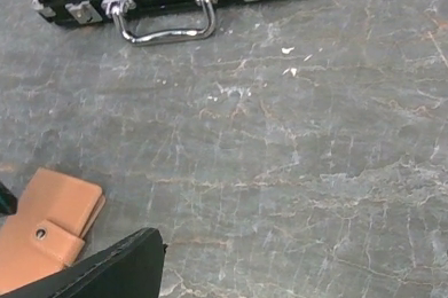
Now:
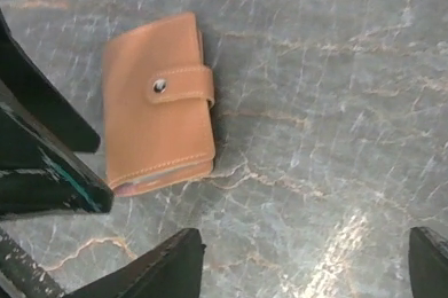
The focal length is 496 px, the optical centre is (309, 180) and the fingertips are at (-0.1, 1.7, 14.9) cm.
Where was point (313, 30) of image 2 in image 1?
[226, 172]
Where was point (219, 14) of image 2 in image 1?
[150, 166]
